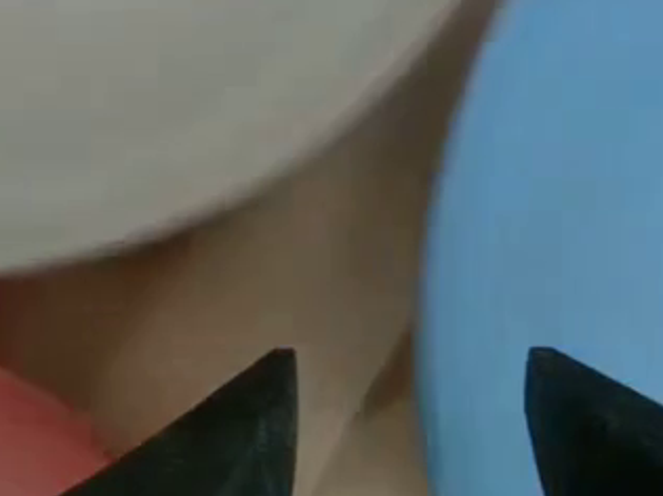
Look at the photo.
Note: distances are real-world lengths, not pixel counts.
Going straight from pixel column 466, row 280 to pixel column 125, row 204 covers 0.060 m.
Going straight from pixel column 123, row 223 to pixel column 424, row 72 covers 0.059 m.
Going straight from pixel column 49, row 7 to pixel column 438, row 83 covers 0.066 m.
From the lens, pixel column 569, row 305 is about 0.129 m away.
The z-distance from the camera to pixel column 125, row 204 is 0.115 m.
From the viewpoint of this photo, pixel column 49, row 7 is 0.109 m away.
